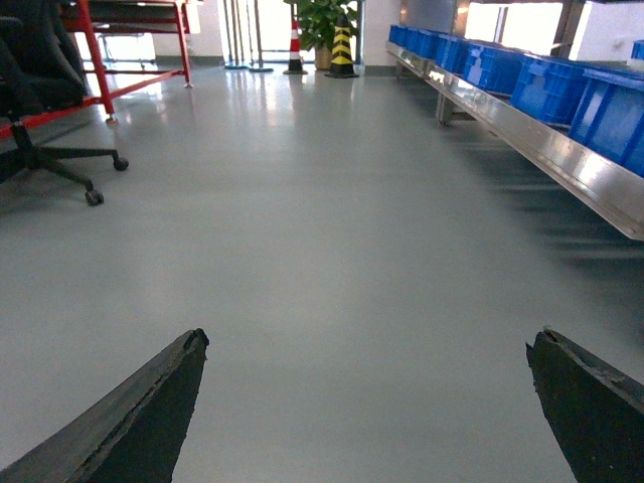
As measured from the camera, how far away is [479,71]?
1.584 meters

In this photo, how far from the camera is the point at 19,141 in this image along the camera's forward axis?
5.100 ft

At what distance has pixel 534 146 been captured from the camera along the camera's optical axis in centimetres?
111.1

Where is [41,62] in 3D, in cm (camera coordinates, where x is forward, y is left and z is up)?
(138.9, 99.2, 64.9)

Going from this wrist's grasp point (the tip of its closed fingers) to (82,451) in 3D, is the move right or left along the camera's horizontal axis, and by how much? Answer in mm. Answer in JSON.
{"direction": "left", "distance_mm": 49}

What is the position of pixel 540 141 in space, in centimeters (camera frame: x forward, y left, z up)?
(108.4, -57.1, 29.5)

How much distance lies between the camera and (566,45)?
226.3 centimetres

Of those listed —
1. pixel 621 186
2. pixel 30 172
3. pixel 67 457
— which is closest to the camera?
pixel 67 457

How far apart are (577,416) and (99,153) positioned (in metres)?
2.105

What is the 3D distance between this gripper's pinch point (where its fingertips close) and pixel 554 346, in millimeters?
43

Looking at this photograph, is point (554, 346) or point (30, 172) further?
point (30, 172)

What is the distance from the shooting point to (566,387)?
0.279 feet

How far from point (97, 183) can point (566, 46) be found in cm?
253.8

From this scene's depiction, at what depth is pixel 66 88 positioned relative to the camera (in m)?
1.430

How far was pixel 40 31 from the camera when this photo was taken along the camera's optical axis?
133.5 cm

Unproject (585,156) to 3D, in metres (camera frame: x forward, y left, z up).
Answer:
(0.905, -0.577, 0.212)

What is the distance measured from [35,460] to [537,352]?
0.337 ft

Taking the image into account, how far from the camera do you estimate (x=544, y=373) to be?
0.093 metres

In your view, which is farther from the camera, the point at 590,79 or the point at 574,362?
the point at 590,79

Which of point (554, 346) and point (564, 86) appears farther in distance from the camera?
point (564, 86)

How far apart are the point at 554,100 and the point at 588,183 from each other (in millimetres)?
391

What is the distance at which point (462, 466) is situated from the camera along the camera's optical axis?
640 mm

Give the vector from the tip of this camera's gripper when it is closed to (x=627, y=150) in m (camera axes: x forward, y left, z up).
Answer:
(0.722, -0.602, 0.228)

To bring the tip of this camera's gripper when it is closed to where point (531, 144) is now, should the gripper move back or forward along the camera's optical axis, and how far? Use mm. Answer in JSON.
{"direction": "forward", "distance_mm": 1029}

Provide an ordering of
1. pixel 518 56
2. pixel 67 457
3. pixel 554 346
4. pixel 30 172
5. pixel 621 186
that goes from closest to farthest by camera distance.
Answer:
1. pixel 67 457
2. pixel 554 346
3. pixel 621 186
4. pixel 518 56
5. pixel 30 172
